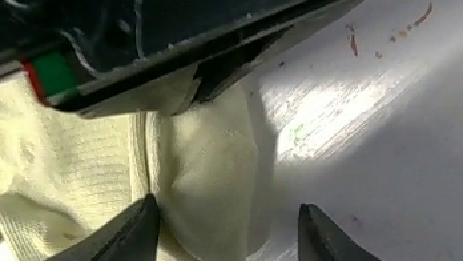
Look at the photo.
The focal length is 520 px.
Is it a move to the right to line the TCP up with the plain pale yellowish-tan sock near (17,171)? Answer yes or no. -> No
How far should I advance the hand so its fingertips are level with the plain pale yellowish-tan sock near (17,171)? -> Roughly 1.0 inches
